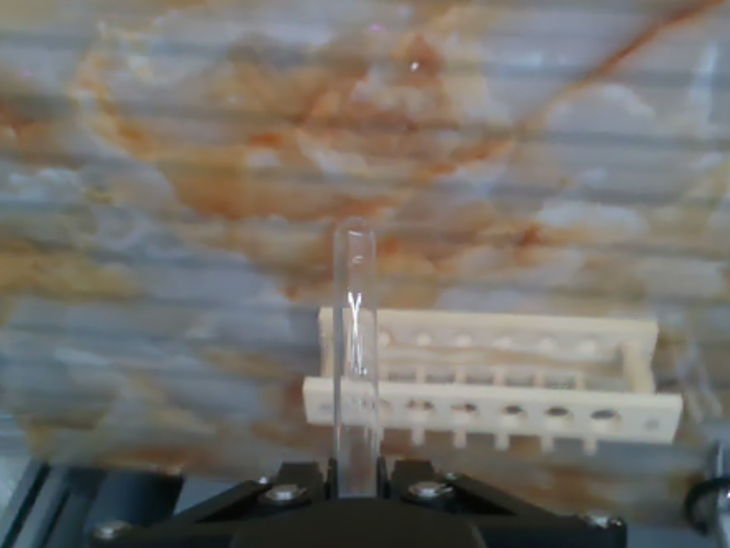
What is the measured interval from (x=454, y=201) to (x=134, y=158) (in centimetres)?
20.8

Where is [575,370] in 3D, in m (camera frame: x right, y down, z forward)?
(0.154, 0.070, 0.547)

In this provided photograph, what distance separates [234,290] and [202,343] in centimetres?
6.7

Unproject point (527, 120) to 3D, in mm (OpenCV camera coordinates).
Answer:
(95, -91, 439)

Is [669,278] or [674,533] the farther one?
[674,533]

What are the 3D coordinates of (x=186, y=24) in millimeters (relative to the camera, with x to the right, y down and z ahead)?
(-101, -141, 424)

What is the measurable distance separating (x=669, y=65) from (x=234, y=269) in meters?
0.310

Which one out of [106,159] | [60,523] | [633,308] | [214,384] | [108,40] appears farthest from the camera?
[60,523]

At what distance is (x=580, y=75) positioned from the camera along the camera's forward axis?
0.418 metres

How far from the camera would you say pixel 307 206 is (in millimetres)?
495

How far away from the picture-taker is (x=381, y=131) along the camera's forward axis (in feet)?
1.489

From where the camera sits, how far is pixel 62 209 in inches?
20.40

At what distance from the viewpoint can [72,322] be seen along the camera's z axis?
0.590 m

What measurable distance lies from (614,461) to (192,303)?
37.0 centimetres

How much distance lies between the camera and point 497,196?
1.557ft

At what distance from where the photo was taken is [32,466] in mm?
788

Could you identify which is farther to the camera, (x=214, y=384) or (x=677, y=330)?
(x=214, y=384)

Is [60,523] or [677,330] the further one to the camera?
[60,523]

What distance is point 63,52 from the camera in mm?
443

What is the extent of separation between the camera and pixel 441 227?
0.494 m

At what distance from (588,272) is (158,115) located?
0.298 m

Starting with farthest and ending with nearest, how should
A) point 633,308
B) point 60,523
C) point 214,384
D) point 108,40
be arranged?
point 60,523, point 214,384, point 633,308, point 108,40

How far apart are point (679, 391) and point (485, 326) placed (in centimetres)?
16.4
